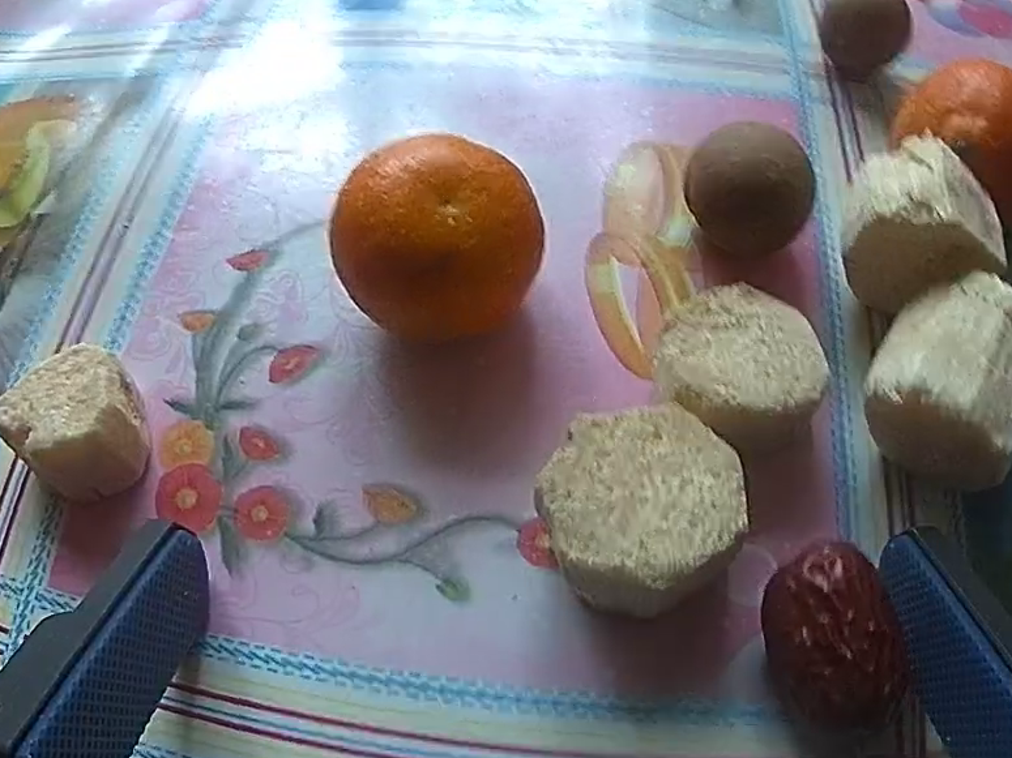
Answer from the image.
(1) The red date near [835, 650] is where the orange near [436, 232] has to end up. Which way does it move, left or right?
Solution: right
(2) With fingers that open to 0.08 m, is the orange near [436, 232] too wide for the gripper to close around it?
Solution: no
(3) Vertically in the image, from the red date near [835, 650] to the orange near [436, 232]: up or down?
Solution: up
